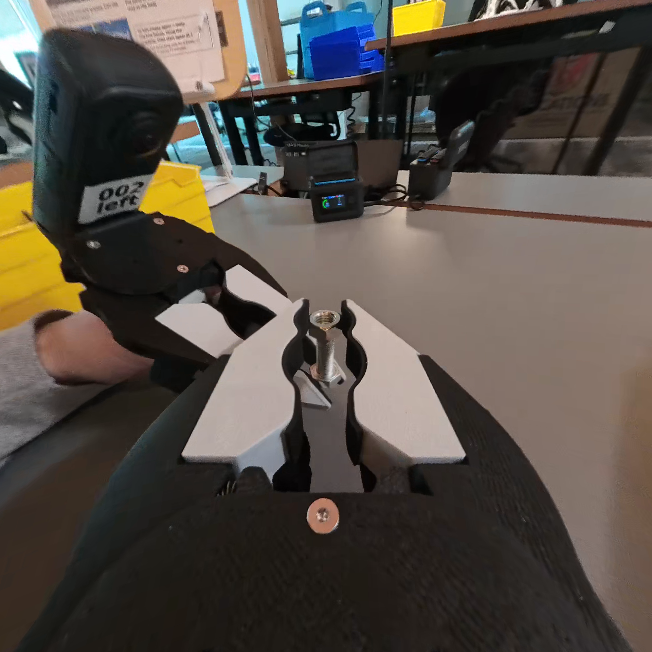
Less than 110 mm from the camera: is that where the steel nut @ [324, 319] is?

no

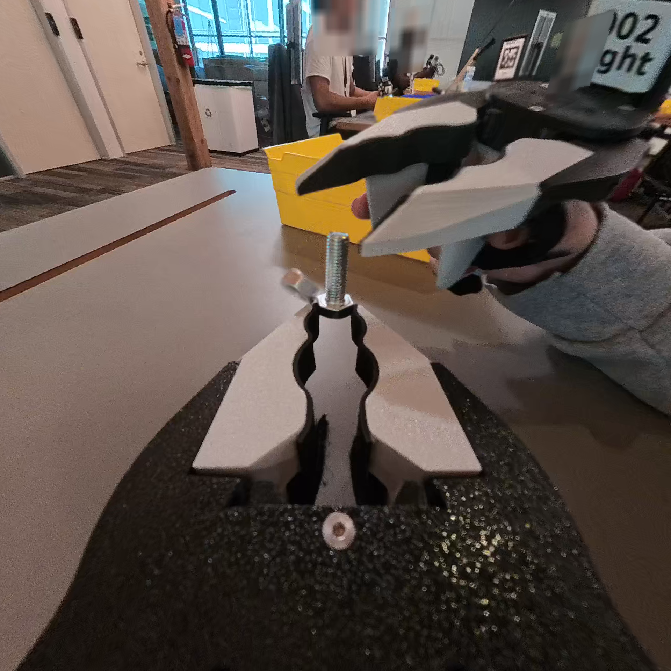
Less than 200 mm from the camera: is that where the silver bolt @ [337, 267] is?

yes

